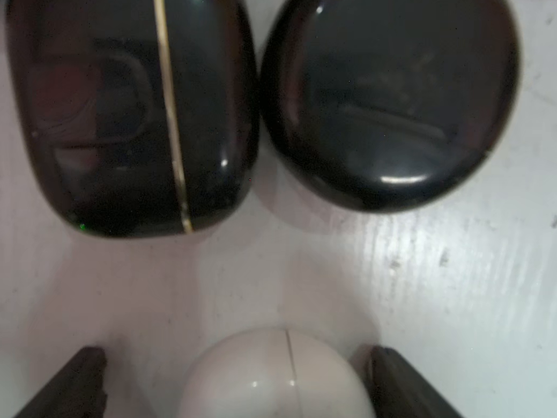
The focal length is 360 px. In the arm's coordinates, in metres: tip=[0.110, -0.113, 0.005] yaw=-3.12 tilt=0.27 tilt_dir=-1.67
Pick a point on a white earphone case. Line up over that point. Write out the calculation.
White earphone case: pixel (275, 405)
Where the gripper would land: (235, 368)
Error right in the picture ≈ 0.008 m
Error up in the picture ≈ 0.005 m (measured in the arm's xy plane; from this camera angle, the point appears below the landing spot)
Picture right, in the arm's axes = (cos(yaw), sin(yaw)) = (cos(-3.12), sin(-3.12)) = (-1.000, -0.022)
Picture up, in the arm's axes = (-sin(yaw), cos(yaw)) = (0.022, -1.000)
Move = error right × picture right + error up × picture up = 0.008 × (-1.000, -0.022) + 0.005 × (0.022, -1.000) = (-0.008, -0.005) m
Goal = tip + move = (0.110, -0.113) + (-0.008, -0.005) = (0.102, -0.118) m
Length of the move = √((-0.008)² + (-0.005)²) = 0.009 m
Already lined up (within 0.02 m)? 0.009 < 0.02, so yes
